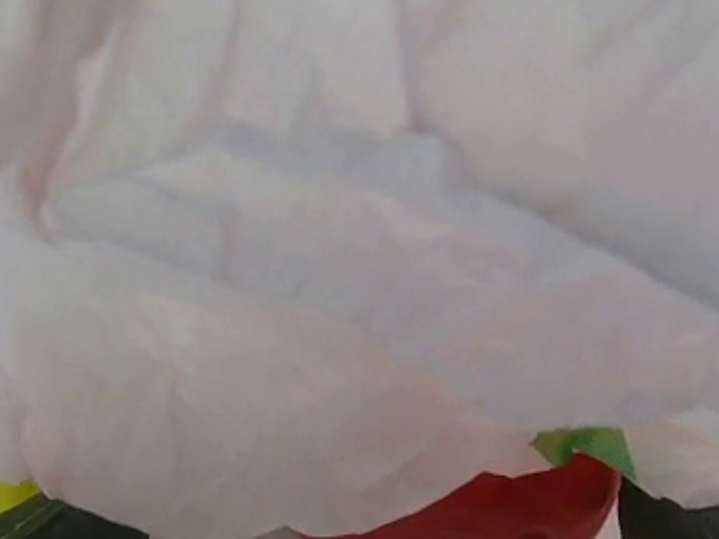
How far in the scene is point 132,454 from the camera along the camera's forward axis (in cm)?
13.6

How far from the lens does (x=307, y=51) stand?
18.6 cm

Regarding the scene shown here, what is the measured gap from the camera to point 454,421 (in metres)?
0.14

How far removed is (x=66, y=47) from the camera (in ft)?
0.56

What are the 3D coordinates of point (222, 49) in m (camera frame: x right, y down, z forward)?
(-0.027, -0.043, 0.178)

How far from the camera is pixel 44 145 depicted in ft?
0.53

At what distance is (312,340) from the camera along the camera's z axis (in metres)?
0.14

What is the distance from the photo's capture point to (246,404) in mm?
138

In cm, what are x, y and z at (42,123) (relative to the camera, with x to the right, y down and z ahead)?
(-5.7, -2.6, 16.4)

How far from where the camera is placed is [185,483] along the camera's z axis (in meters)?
0.14

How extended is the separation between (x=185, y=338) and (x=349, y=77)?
7.6cm

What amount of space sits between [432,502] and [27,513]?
0.200ft

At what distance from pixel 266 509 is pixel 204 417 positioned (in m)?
0.02

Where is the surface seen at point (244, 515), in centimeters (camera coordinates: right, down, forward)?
(-1.9, 4.0, 13.7)

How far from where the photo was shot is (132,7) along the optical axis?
17.5 cm

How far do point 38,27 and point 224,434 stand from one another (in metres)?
0.09
